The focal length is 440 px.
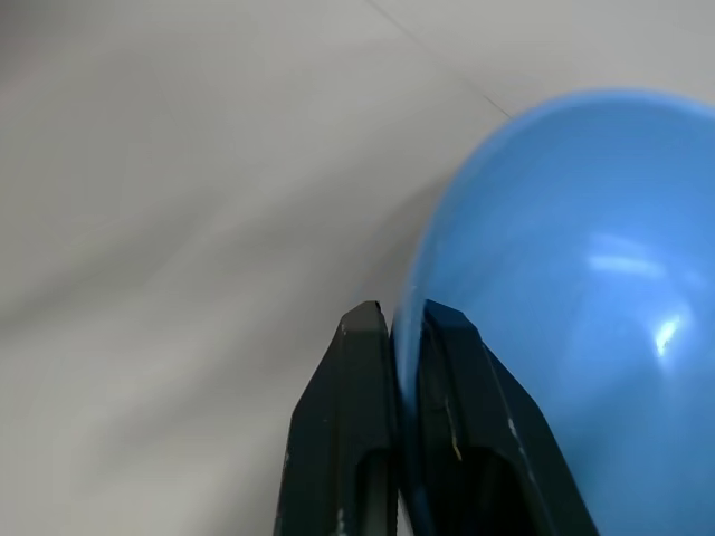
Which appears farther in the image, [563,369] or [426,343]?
[563,369]

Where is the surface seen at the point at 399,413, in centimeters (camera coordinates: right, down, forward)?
(0.7, 2.2, 6.6)

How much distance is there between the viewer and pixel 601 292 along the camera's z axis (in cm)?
13.1

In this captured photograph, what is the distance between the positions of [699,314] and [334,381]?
12.8 centimetres

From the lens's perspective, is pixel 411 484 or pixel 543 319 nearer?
pixel 411 484

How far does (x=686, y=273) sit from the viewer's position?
0.133 meters

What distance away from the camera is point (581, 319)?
129 mm

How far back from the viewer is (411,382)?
0.227ft

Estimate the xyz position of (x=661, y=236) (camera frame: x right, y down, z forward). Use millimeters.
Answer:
(93, -9, 131)

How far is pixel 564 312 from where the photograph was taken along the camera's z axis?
0.420 feet

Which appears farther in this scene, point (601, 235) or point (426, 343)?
point (601, 235)

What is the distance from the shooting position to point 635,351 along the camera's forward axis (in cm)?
13.1

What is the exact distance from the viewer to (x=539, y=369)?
125 millimetres

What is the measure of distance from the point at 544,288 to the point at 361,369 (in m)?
0.081

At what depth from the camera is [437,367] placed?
0.069m

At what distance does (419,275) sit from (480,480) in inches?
1.42

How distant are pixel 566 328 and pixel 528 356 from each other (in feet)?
0.050

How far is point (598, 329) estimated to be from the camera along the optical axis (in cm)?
13.0

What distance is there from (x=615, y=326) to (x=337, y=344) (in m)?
0.101

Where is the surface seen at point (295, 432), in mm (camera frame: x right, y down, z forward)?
(-8, 23, 60)
